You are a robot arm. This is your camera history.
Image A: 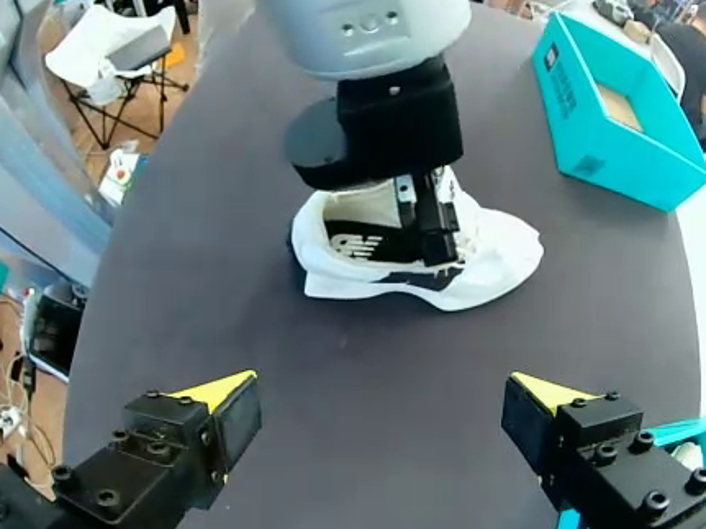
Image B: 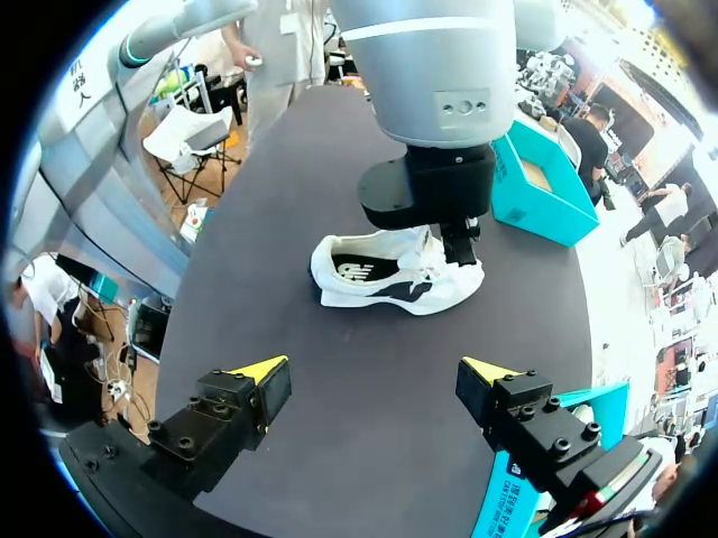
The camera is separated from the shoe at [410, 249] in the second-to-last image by 354 mm.
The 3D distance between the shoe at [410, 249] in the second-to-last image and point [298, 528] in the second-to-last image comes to 329 mm.
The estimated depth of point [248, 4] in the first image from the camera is 786 mm.
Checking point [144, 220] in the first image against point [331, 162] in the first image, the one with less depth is point [331, 162] in the first image.
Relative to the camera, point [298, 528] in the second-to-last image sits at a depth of 288 mm.
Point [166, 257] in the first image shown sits 392 mm from the camera.
